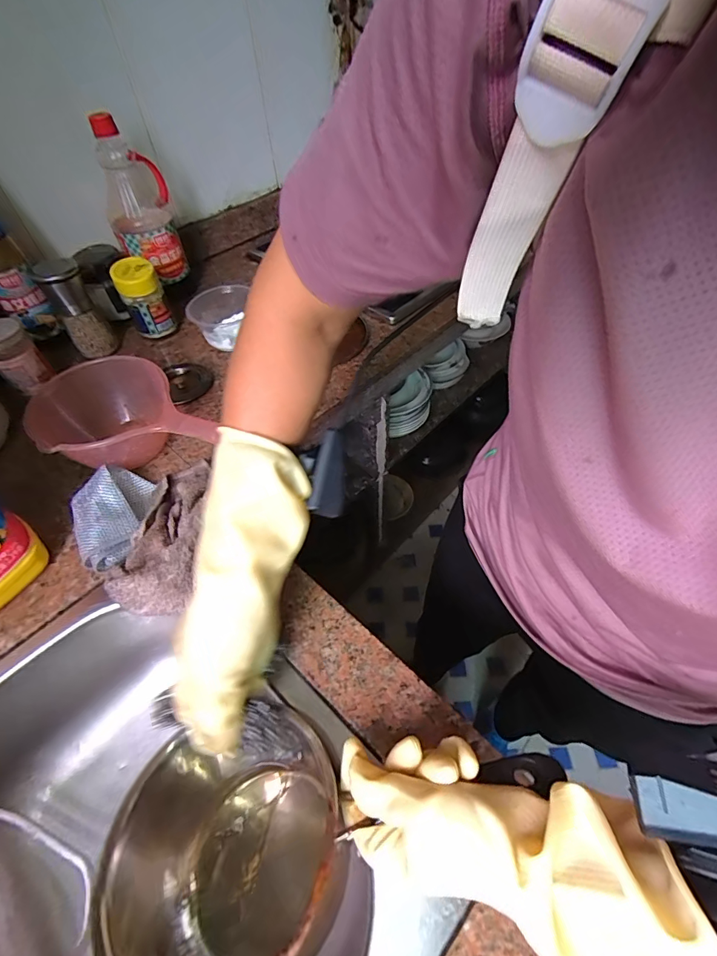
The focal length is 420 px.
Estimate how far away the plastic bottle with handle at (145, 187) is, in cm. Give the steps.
Opposite edges: (89, 113), (181, 281)
Real size ≈ 31.4 cm
Apparent size = √((181 - 89)² + (281 - 113)²) = 192 px
Depth = focal length × real size / apparent size = 420 × 31.4 / 192 = 68.7 cm
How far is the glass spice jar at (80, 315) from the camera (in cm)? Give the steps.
Opposite edges: (48, 259), (102, 357)
Real size ≈ 16.9 cm
Apparent size = √((102 - 48)² + (357 - 259)²) = 112 px
Depth = focal length × real size / apparent size = 420 × 16.9 / 112 = 63.4 cm
